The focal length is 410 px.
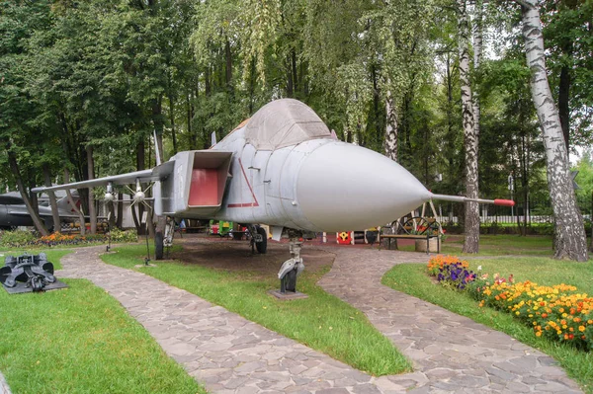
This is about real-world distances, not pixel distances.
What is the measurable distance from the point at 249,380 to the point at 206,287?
4093mm

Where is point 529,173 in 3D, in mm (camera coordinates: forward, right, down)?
(21547, 12230, -1246)

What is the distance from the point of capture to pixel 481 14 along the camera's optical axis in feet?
34.5

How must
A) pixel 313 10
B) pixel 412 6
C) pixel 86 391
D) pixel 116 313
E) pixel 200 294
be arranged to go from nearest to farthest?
pixel 86 391
pixel 116 313
pixel 200 294
pixel 412 6
pixel 313 10

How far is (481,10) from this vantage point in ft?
34.6

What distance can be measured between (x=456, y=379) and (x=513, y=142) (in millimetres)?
20633

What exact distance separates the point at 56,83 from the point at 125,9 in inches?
162

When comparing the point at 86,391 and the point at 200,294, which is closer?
the point at 86,391

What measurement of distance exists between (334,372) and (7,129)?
19807 millimetres

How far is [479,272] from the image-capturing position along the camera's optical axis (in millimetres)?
7902

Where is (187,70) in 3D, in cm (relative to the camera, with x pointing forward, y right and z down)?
(1939, -516, -598)

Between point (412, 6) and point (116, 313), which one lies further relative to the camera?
point (412, 6)

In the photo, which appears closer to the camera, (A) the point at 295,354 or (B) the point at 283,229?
(A) the point at 295,354

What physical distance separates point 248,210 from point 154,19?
13.5m

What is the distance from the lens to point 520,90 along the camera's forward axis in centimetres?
1446

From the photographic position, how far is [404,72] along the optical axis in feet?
38.2

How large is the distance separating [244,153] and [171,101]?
18.9 m

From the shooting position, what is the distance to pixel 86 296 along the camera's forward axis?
23.0 ft

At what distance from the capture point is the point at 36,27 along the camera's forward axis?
1938 cm

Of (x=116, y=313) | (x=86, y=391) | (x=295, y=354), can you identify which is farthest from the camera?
(x=116, y=313)

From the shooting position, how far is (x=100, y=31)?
688 inches

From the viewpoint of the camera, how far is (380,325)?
545cm

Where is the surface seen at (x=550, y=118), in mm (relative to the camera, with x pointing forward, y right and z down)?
(10148, 6274, -1957)
